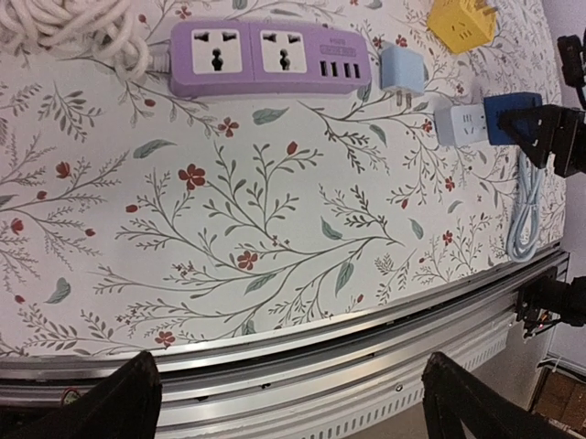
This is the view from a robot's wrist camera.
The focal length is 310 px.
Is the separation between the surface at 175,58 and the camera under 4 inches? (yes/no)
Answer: no
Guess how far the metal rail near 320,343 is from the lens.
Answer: 11.4 inches
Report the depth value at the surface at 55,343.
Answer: 7.3 inches
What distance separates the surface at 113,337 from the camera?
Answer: 8.0 inches
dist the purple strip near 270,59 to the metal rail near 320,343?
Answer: 10.1 inches
